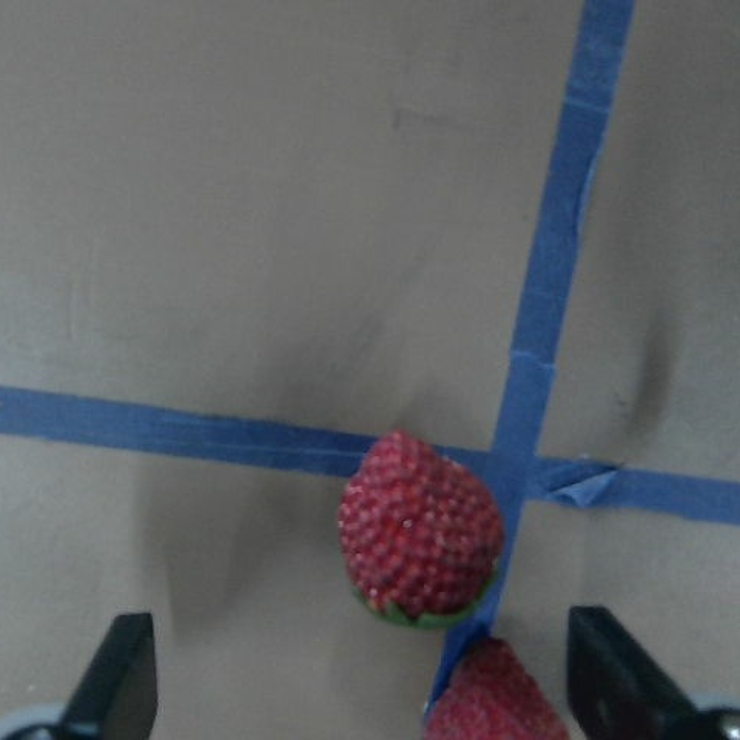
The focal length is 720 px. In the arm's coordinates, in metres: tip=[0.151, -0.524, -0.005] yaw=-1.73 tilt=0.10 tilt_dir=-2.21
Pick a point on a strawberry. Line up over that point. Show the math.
Strawberry: at (418, 520)
Going straight down, the gripper lands at: (357, 630)
Error right in the picture ≈ 0.007 m
Error up in the picture ≈ 0.037 m
Picture right, in the arm's axes = (cos(yaw), sin(yaw)) = (cos(-1.73), sin(-1.73)) = (-0.159, -0.987)
Picture up, in the arm's axes = (-sin(yaw), cos(yaw)) = (0.987, -0.159)
Move = error right · picture right + error up · picture up = 0.007 · (-0.159, -0.987) + 0.037 · (0.987, -0.159) = (0.035, -0.013) m
New position = tip + move = (0.151, -0.524) + (0.035, -0.013) = (0.186, -0.537) m
Distance to move = √(0.035² + (-0.013)²) = 0.037 m
Already lined up (within 0.02 m)? 0.037 ≥ 0.02, so no
